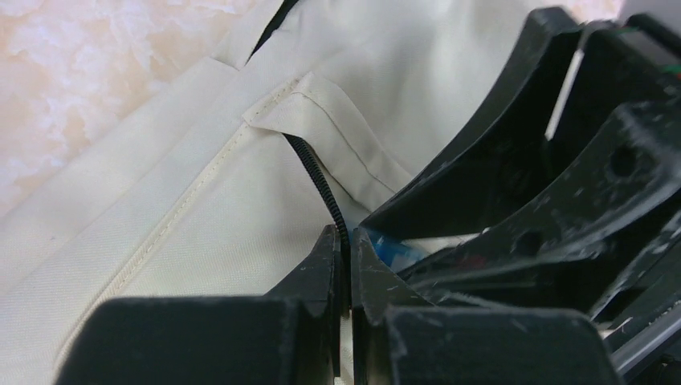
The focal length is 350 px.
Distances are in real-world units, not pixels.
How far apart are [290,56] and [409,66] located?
0.083 m

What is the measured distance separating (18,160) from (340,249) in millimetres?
281

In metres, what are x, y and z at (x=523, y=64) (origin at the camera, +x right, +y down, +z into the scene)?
(0.061, -0.044, 0.118)

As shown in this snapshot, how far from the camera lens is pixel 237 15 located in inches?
12.27

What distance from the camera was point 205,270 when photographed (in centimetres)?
19.4

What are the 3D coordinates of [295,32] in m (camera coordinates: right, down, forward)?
(-0.034, -0.109, 0.235)

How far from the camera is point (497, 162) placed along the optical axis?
0.140 m

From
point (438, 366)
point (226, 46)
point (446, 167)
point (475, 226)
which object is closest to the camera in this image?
point (438, 366)

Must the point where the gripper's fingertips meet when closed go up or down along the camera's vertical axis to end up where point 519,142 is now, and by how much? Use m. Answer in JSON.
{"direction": "up", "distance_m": 0.039}

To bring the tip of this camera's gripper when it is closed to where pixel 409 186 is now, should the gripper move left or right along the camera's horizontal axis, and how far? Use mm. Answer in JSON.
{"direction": "right", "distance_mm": 28}

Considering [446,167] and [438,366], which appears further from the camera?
[446,167]

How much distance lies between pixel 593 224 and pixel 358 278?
2.30 inches

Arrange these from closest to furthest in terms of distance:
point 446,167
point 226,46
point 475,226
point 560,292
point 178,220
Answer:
1. point 560,292
2. point 446,167
3. point 475,226
4. point 178,220
5. point 226,46

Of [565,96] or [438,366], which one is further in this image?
[565,96]

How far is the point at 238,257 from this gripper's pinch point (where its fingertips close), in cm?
8.0

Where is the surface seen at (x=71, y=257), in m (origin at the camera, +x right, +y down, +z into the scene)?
(-0.146, 0.035, 0.182)

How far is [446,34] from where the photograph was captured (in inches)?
9.94

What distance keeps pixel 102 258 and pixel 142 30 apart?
0.670ft

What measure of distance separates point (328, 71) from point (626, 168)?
0.588ft

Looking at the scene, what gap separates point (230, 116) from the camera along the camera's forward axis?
8.51 inches

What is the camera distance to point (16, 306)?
0.173 meters

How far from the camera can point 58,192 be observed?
20.2 cm

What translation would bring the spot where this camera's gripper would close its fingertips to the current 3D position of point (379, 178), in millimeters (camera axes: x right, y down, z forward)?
(21, -28, 74)

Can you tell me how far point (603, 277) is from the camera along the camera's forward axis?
0.098m

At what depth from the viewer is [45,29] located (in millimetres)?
267

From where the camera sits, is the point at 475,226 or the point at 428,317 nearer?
the point at 428,317

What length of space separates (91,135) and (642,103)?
329mm
